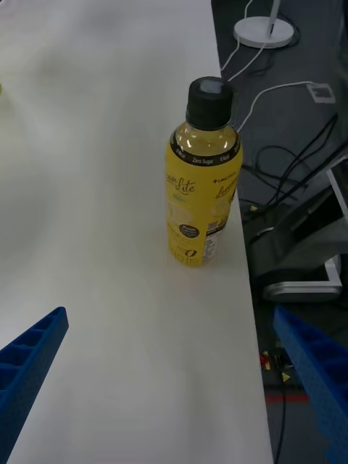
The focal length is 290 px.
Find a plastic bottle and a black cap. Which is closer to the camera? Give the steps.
Plastic bottle: pixel (203, 163), depth ≈ 20.6 cm
Black cap: pixel (208, 104), depth ≈ 17.9 cm
Compare the depths: 17.9 < 20.6
Closer to the camera: black cap
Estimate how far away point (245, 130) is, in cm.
162.5
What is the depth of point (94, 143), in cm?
46.8
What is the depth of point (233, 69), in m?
1.986
